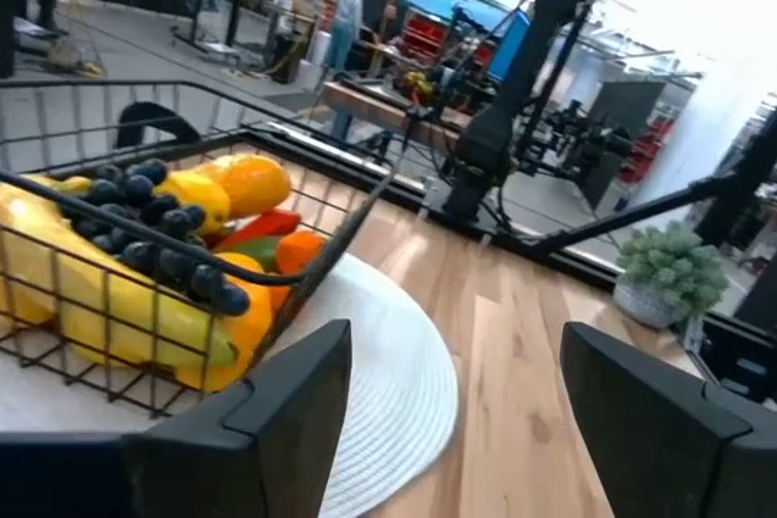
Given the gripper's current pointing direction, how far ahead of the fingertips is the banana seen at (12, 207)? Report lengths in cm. 14 cm
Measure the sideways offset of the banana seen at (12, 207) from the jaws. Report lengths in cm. left by 23 cm
